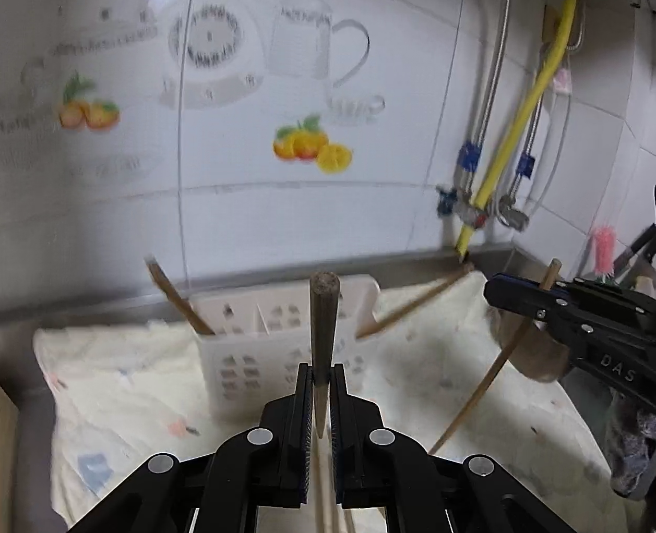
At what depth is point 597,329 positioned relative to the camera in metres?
0.118

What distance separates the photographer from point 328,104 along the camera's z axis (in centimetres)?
32.3

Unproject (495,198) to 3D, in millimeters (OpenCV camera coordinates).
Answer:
(293, -124, 504)

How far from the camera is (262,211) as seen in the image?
1.185 ft

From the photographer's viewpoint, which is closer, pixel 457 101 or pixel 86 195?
pixel 86 195

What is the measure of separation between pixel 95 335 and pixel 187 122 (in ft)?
0.804

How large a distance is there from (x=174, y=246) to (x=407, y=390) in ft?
1.133

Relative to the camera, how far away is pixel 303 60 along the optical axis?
0.284 metres

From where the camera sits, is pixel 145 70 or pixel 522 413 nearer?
pixel 145 70

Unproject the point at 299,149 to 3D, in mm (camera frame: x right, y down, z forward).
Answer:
(-31, -130, 339)

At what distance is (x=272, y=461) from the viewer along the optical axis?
7.2 centimetres

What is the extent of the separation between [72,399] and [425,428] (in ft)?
1.441

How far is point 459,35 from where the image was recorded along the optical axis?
329 millimetres

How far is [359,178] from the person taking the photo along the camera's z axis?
39.4cm

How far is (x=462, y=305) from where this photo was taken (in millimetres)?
561

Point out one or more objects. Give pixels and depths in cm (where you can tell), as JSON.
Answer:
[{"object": "cream cloth", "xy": [136, 383], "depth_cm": 31.9}, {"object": "yellow pipe", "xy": [523, 117], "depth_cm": 37.7}, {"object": "white slotted utensil basket", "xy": [262, 352], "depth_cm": 27.0}, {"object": "wooden chopstick", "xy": [323, 320]}]

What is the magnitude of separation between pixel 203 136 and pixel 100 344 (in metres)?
0.250

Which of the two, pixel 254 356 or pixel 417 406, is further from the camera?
pixel 417 406
